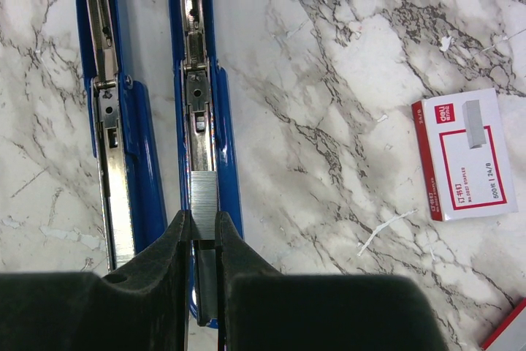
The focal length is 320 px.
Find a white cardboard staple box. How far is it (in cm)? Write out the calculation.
Pixel: (462, 146)
Endpoints: (453, 94), (475, 216)
Size in pixels = √((475 − 453)² + (216 − 94)²) = 124 px
True size ≈ 6.7 cm
Depth = focal length × true size / size in pixels = 320 × 6.7 / 124 = 17.3 cm
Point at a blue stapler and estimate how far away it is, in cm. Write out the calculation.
Pixel: (118, 102)
Endpoints: (91, 135), (151, 127)
Size in pixels = √((151 − 91)² + (135 − 127)²) = 61 px
True size ≈ 3.5 cm
Depth = focal length × true size / size in pixels = 320 × 3.5 / 61 = 18.4 cm
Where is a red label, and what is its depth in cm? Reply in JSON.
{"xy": [445, 112], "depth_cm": 17.2}
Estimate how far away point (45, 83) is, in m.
0.205
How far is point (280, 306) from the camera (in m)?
0.032
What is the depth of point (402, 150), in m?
0.184
